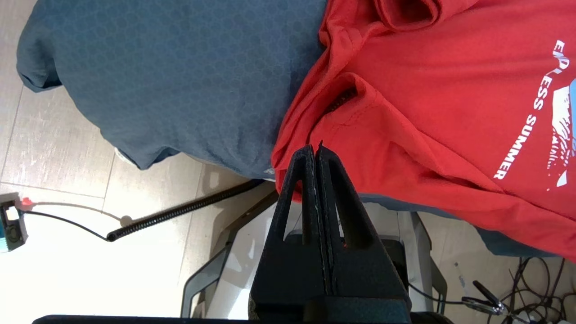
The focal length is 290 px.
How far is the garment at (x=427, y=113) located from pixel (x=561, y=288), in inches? 56.8
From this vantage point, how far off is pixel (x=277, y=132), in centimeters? 23.0
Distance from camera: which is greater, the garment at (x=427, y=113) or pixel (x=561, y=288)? pixel (x=561, y=288)
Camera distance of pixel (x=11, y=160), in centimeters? 64.4
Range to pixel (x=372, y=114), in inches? 8.2
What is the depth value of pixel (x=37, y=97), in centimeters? 64.2
